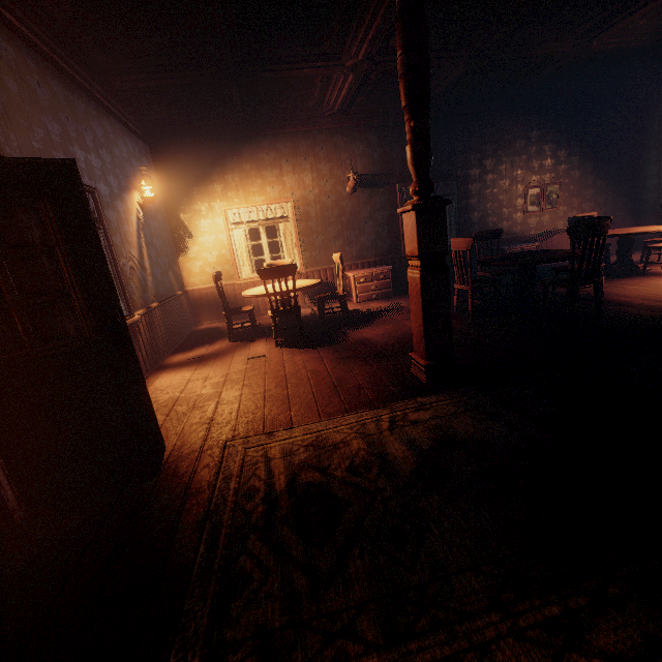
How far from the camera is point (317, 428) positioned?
2.66 m

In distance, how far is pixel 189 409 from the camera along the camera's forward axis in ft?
11.2

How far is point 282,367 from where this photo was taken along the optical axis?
4.18 metres

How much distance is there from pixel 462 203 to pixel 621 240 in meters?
3.26

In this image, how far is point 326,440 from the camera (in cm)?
249

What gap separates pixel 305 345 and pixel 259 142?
4.81 metres

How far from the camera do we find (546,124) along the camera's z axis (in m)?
7.97

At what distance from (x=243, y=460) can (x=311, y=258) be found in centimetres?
597

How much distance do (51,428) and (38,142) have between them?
284cm

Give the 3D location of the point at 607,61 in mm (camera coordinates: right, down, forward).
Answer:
(5277, -5139, 6312)

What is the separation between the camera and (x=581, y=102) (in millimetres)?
7996

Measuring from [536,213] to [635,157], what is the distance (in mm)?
3080

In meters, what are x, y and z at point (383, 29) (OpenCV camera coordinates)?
(0.67, -3.89, 4.27)

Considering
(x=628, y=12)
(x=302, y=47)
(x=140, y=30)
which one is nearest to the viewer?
(x=140, y=30)

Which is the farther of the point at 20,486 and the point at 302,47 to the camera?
the point at 302,47

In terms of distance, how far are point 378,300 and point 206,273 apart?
390cm

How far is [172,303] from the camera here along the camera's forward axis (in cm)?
618

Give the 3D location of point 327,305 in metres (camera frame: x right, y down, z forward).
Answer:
(-0.08, -0.59, 7.72)

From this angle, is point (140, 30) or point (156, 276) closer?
point (140, 30)

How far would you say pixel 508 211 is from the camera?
27.3 feet

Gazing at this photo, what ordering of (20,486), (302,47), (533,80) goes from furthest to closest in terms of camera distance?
(533,80), (302,47), (20,486)

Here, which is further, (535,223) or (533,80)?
(535,223)

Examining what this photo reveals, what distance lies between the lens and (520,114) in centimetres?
780
